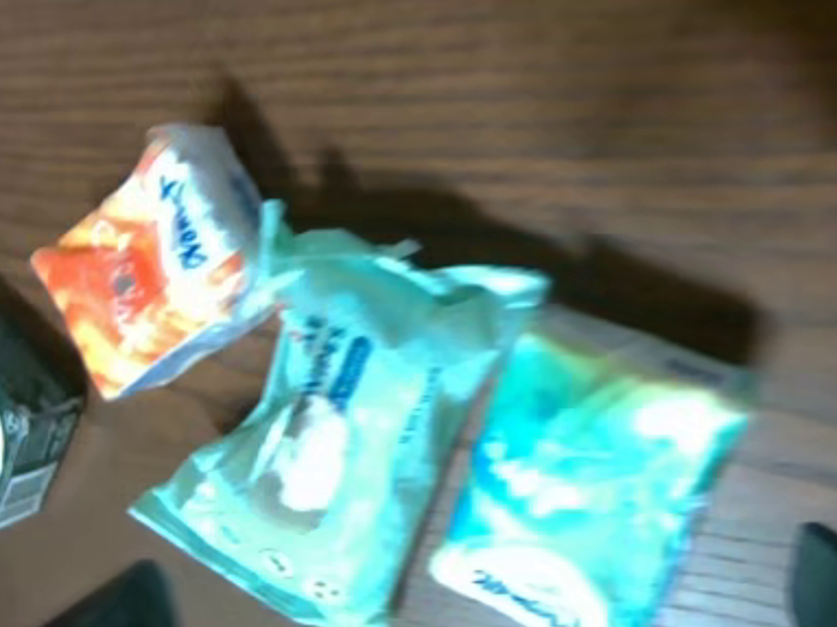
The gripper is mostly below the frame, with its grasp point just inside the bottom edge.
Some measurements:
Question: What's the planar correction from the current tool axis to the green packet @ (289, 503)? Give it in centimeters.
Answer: left by 4.5, down by 4.2

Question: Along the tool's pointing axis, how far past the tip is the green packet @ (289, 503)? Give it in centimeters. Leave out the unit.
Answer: 7.7

